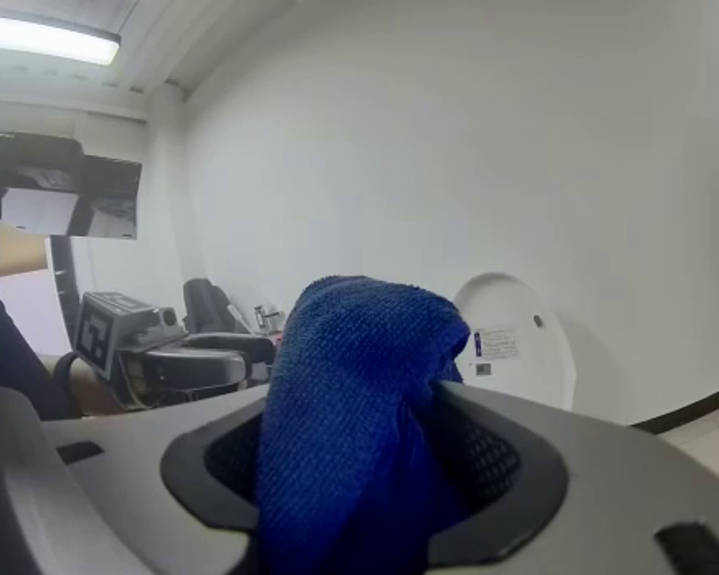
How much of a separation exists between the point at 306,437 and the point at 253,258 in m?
1.576

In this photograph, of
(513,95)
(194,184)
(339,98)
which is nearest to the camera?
(513,95)

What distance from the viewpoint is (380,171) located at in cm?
103.4

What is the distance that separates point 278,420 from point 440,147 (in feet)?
3.605

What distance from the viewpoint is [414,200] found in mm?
1002

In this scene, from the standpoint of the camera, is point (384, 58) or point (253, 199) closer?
point (384, 58)

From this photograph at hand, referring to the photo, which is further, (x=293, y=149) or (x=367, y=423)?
(x=293, y=149)

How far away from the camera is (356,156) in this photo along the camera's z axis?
1.069 meters

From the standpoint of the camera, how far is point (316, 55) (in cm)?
104.6

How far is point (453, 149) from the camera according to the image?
0.886m

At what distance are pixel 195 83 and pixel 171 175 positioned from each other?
100.8cm

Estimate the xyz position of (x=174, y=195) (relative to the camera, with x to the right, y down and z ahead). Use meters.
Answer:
(-1.438, -0.660, 1.584)

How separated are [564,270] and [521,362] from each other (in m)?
0.399

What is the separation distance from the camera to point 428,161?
93.9 centimetres

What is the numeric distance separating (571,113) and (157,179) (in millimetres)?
2675

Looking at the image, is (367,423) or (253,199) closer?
(367,423)

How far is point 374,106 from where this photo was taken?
980mm

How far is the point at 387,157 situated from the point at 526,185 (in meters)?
0.598

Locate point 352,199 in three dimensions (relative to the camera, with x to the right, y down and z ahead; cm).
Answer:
(-3.2, -41.4, 112.0)

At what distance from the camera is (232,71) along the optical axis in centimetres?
136.1

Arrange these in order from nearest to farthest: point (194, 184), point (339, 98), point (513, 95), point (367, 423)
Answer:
point (367, 423) < point (513, 95) < point (339, 98) < point (194, 184)

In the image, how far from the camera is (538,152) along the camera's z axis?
75.6 centimetres

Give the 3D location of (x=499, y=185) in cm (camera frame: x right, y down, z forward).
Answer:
(55.6, -38.6, 84.6)
